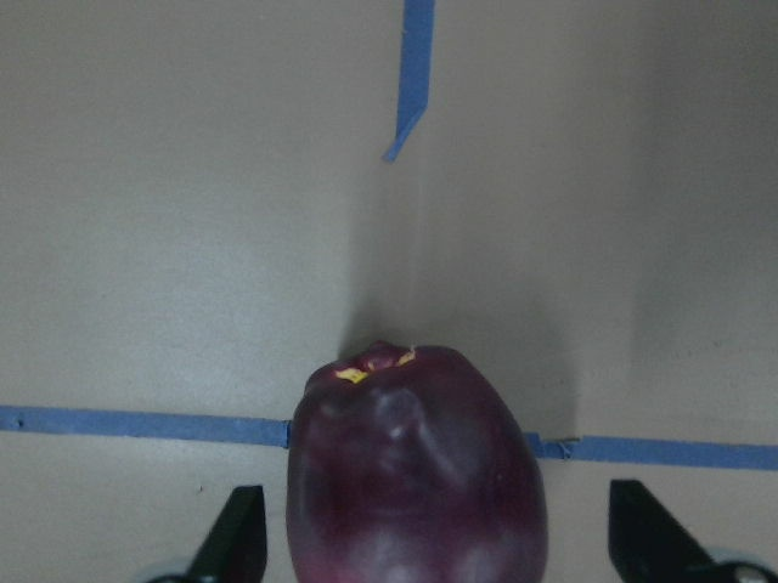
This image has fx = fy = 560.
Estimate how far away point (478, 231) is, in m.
0.191
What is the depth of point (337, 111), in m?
0.185
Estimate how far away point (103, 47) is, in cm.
18.2
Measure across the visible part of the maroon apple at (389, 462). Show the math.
Physical size ≈ 7.1 cm
Edges: (289, 462), (535, 462)
Apparent size = 535 - 289 = 246 px
